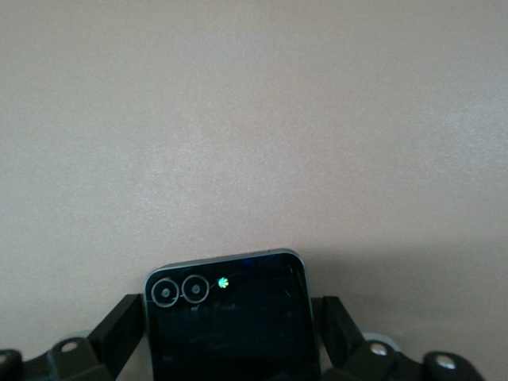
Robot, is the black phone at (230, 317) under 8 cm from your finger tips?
Yes.
